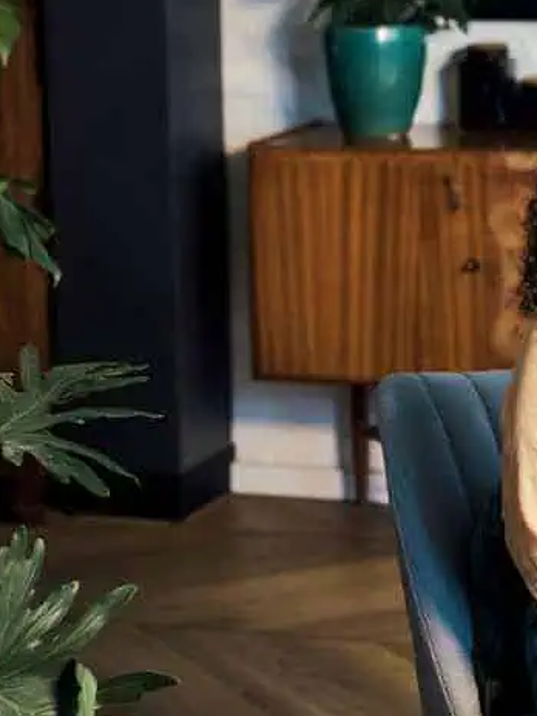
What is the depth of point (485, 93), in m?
4.508
